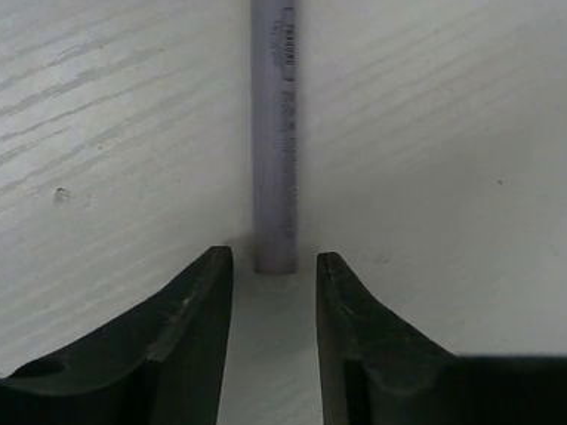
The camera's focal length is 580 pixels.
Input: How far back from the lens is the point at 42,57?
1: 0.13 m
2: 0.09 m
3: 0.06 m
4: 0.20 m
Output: 1
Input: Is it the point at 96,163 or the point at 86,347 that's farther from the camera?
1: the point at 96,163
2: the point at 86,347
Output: 1
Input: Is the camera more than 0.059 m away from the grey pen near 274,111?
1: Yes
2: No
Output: 1
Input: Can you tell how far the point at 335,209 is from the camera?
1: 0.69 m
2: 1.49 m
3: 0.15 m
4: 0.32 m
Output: 3
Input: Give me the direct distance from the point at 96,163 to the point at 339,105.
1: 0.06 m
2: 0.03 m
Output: 1
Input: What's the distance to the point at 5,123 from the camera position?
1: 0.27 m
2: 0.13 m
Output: 2
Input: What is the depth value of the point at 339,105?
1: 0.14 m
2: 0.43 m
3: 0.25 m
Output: 1
